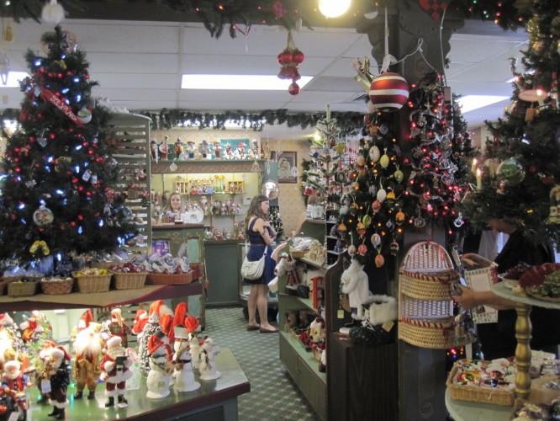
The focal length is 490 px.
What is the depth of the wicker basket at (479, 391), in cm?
193.4
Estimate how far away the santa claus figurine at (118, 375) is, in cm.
260.2
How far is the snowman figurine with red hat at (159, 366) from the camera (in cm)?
269.7
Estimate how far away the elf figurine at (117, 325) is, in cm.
302.7
